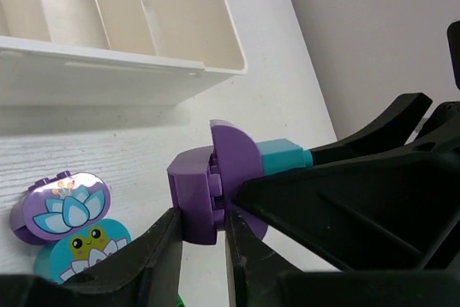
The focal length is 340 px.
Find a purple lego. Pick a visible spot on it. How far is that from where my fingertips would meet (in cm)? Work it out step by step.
Where the fingertips would meet: pixel (208, 216), depth ≈ 14.9 cm
Purple lego: pixel (61, 205), depth ≈ 22.9 cm
Ahead = object depth - fingertip depth = 22.9 - 14.9 = 8.0 cm
Right of the fingertips ≈ -10.5 cm
Down from the fingertips ≈ 0.1 cm
Distance = √(ahead² + right² + down²) = √(8.0² + (-10.5)² + 0.1²) = 13.2 cm
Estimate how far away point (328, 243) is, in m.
0.15
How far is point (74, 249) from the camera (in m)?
0.23
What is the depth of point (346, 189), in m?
0.15
